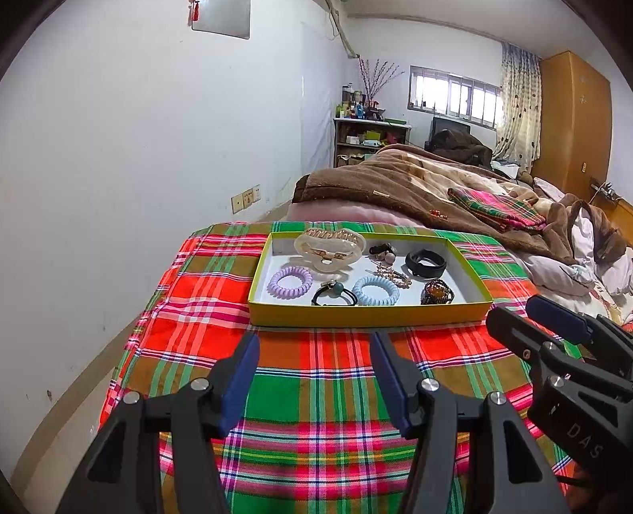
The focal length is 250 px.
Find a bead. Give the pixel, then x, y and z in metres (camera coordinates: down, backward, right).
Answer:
[338, 287], at (0.036, -0.281, 0.025)

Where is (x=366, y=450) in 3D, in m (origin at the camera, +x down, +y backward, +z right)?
(0.143, -0.138, 0.038)

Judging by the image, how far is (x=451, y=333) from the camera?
0.234 meters

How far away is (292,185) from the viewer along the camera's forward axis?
172.5 cm

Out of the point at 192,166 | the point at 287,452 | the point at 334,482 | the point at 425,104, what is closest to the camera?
the point at 334,482

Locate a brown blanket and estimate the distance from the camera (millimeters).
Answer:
(397,186), 635 millimeters

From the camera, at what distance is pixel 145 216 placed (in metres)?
0.739

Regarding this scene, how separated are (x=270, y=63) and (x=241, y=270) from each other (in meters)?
1.395

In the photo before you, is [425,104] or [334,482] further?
[425,104]

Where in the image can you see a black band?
[425, 263]

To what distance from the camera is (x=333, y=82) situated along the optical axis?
1904mm

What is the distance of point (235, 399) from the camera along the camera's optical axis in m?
0.074

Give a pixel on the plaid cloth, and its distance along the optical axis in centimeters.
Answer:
(317, 397), 17.8 centimeters

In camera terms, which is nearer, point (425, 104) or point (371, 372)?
point (371, 372)

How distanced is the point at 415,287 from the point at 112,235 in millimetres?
883

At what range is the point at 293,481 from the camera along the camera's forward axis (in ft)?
0.376

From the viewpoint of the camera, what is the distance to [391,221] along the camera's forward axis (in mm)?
537

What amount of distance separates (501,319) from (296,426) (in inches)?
6.33

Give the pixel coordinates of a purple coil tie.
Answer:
[288, 280]

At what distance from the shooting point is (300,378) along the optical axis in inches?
7.65

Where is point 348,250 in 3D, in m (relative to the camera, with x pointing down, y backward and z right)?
(-0.009, -0.297, 0.039)

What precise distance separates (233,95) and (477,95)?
2.450m

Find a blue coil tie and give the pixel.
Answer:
(375, 291)
